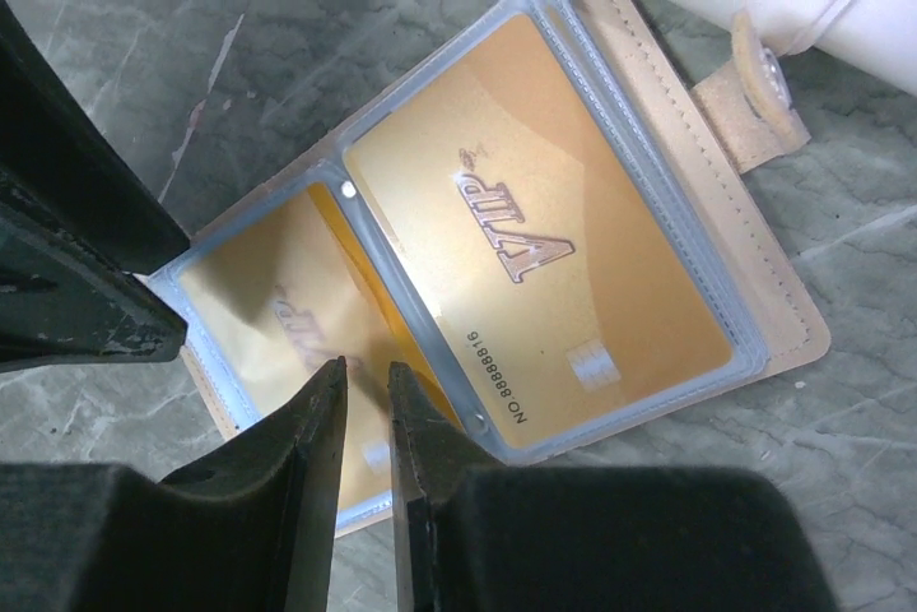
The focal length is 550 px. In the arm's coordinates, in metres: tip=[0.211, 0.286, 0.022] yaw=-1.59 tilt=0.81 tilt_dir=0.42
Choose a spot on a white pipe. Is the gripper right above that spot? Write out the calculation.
White pipe: at (862, 31)
Where the gripper would land: (370, 370)
Gap right in the image ≈ 0.097 m
Gap up in the image ≈ 0.072 m
Image right, in the arm's axes = (cos(yaw), sin(yaw)) = (cos(-1.59), sin(-1.59)) = (-0.019, -1.000)
Image up, in the arm's axes = (-sin(yaw), cos(yaw)) = (1.000, -0.019)
Move = gap right × image right + gap up × image up = 0.097 × (-0.019, -1.000) + 0.072 × (1.000, -0.019) = (0.070, -0.098) m
Target = tip + move = (0.211, 0.286) + (0.070, -0.098) = (0.281, 0.188) m
Distance to move = √(0.070² + (-0.098)²) = 0.120 m
Lined up (within 0.02 m)? 0.120 ≥ 0.02, so no
